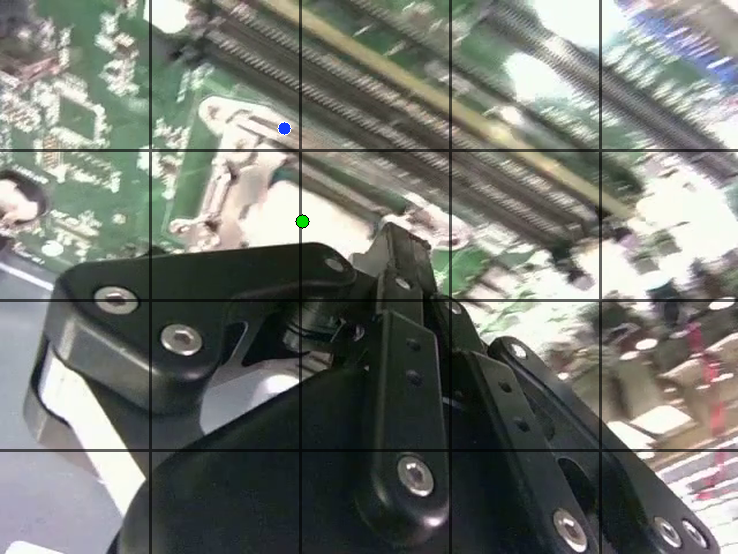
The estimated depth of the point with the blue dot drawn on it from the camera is 6.0 inches.
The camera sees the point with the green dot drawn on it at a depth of 6.6 inches.
